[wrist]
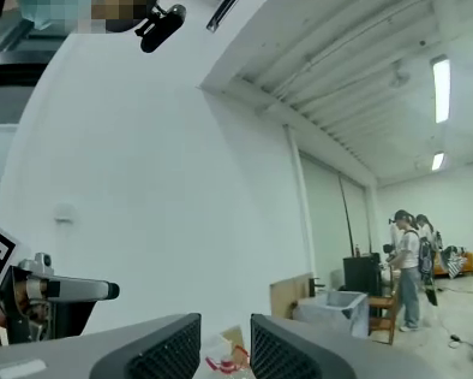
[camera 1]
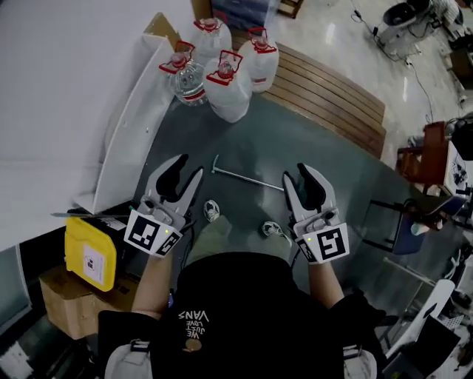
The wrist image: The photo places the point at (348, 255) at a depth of 9 ft.
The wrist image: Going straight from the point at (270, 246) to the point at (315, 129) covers 6 ft.
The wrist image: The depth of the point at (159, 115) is 4 ft.
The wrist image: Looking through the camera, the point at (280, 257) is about 5 ft away.
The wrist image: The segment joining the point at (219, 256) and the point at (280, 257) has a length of 2 ft.
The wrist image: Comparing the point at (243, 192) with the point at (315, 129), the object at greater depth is the point at (315, 129).
